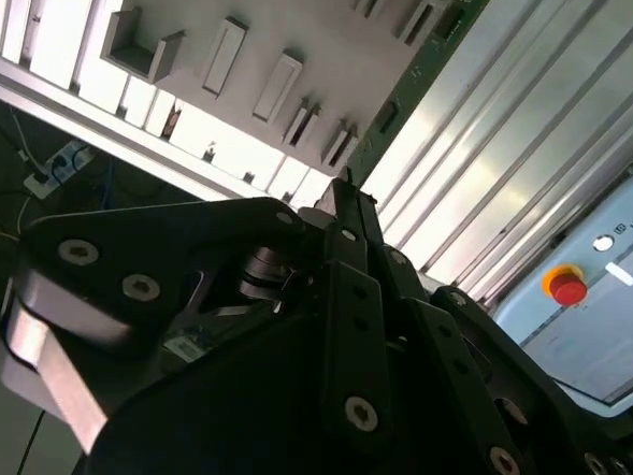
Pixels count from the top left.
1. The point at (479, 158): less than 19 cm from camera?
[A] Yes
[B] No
B
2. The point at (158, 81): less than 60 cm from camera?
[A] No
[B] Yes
B
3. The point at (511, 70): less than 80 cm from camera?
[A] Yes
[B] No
A
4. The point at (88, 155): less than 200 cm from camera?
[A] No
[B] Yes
B
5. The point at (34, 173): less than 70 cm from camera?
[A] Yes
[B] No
B
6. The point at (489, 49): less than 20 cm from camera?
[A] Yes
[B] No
B
